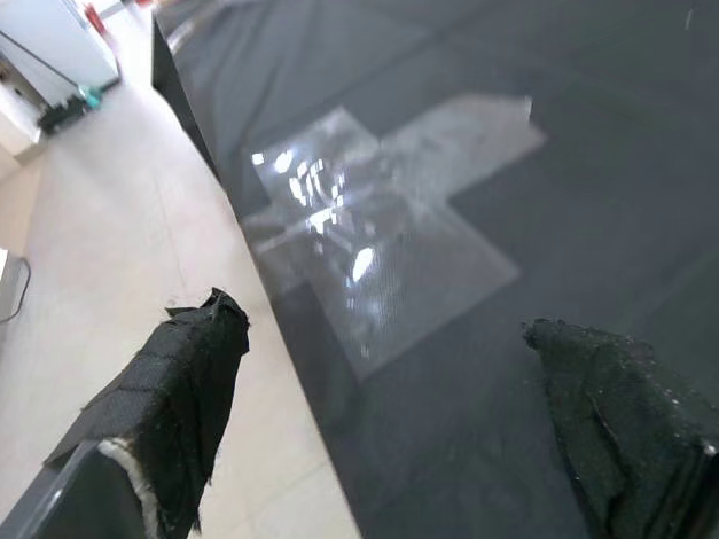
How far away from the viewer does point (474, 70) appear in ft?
0.813

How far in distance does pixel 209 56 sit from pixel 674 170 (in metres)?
0.411

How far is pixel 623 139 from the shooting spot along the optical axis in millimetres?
175

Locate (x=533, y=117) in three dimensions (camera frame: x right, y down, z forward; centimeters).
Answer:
(7.7, -6.7, 20.4)

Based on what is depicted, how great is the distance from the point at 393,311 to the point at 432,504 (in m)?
0.064

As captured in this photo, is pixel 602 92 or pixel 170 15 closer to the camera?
pixel 602 92

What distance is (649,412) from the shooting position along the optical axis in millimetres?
65

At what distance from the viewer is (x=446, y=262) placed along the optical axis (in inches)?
6.66

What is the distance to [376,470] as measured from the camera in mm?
129

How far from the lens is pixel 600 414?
7.6 centimetres

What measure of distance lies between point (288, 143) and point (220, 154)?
0.055 m

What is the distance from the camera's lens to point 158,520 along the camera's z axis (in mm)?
65

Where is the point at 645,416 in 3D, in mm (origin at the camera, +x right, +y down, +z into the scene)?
(41, 21, 66)

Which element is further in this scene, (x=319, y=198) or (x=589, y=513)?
(x=319, y=198)

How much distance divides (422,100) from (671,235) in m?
0.147

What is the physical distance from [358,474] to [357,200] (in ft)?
0.399

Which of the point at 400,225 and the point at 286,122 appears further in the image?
the point at 286,122

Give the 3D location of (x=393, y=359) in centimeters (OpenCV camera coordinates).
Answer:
(1.1, 2.9, 15.1)

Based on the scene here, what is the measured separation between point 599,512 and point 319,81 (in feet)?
0.971

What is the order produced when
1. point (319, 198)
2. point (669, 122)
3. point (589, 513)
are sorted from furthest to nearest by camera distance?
point (319, 198)
point (669, 122)
point (589, 513)

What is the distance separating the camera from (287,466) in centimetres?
87.2

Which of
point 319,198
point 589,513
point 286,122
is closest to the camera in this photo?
point 589,513

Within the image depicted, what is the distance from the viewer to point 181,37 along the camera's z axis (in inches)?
20.39
